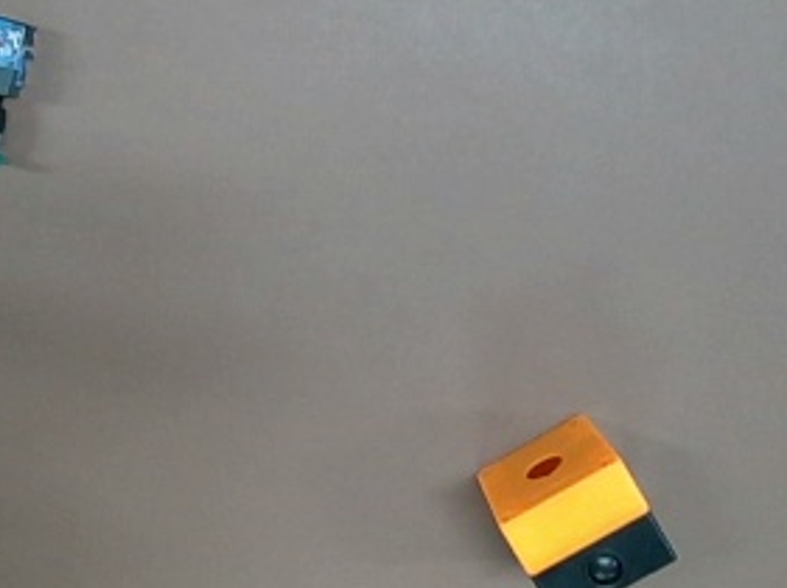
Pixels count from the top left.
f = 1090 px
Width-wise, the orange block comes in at 7.2 cm.
